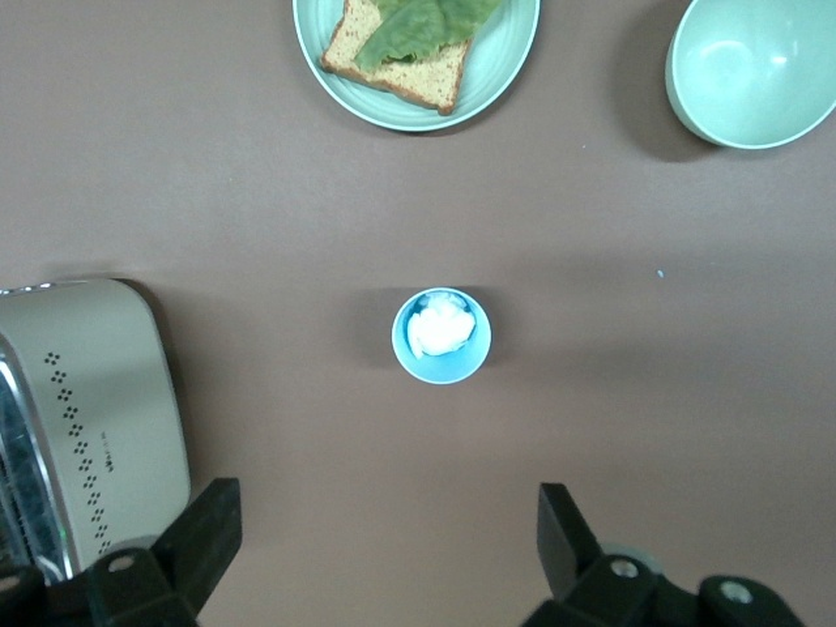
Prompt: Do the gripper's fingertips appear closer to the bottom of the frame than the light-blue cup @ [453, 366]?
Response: Yes.

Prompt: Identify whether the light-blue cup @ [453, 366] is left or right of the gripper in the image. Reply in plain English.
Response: Measured against the claw, the light-blue cup @ [453, 366] lies right.

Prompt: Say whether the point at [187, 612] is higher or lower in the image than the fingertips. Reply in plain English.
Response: In the image, the point at [187, 612] appears lower than the fingertips.

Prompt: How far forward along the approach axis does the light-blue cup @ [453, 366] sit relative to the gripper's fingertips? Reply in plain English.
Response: Looking down the gripper's axis, the fingertips are behind the light-blue cup @ [453, 366] by 26.8 cm.

